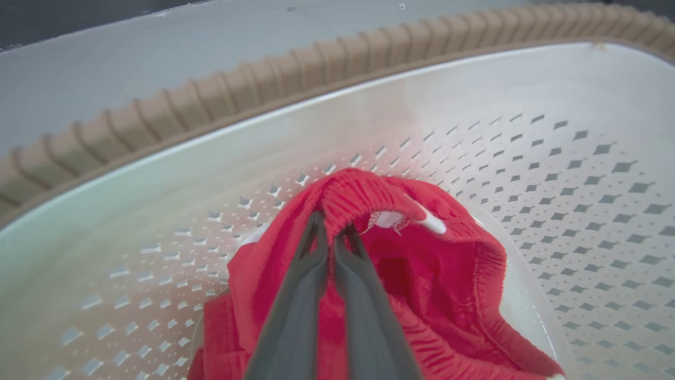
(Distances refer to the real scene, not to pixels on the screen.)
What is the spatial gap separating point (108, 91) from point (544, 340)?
396mm

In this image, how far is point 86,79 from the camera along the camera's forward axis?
0.228 meters

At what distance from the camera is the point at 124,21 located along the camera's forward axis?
0.253 m

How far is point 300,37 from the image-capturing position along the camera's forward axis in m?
0.271

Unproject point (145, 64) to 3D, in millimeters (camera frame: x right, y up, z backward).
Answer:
(-180, 117, -240)

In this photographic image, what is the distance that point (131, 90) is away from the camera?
0.230 meters

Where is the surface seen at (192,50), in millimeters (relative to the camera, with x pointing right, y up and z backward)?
(-140, 135, -251)

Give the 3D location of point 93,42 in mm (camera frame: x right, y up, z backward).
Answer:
(-236, 143, -241)

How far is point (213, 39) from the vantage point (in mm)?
258

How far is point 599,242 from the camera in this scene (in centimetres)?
13.8

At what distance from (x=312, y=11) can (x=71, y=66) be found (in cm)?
24.1

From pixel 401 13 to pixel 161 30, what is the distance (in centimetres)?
25.8

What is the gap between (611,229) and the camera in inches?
5.17

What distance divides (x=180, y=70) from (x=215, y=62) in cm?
3.3

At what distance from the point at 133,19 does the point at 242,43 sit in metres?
0.116

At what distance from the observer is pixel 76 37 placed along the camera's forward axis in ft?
0.790

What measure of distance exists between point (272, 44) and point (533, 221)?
0.888 ft

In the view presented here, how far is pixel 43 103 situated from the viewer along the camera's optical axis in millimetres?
216
